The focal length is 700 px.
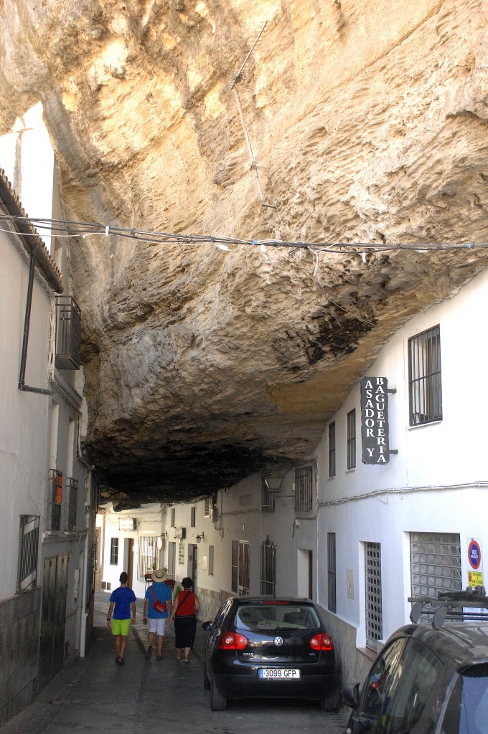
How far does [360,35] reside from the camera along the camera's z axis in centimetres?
767

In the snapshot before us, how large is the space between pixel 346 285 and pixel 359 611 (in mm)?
4822

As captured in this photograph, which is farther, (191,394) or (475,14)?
(191,394)

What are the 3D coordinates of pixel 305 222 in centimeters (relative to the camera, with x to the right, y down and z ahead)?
(68, -159, 773)

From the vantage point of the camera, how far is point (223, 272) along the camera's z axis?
9.15 m

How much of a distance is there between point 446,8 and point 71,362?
7207 mm

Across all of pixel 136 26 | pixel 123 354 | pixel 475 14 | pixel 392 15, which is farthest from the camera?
pixel 123 354

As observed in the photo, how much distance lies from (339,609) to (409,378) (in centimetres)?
474

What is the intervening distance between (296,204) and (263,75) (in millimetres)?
2264

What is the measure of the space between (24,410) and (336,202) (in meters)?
4.83

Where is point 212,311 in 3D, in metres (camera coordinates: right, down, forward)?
(-0.42, -0.76, 9.54)

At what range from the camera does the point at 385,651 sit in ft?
15.9

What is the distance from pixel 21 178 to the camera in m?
11.8

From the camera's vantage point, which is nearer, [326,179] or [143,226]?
[326,179]

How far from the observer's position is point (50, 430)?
38.7 feet

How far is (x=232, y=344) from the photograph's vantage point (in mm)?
9570

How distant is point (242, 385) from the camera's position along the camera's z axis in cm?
1055

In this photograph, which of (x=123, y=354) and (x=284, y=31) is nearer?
(x=284, y=31)

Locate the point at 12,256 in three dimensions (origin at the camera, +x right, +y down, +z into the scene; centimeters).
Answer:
(-281, -134, 850)

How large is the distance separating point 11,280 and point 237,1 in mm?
4420

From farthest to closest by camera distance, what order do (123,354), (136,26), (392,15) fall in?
1. (123,354)
2. (136,26)
3. (392,15)

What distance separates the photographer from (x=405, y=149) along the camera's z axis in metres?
6.62

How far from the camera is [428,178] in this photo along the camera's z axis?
253 inches
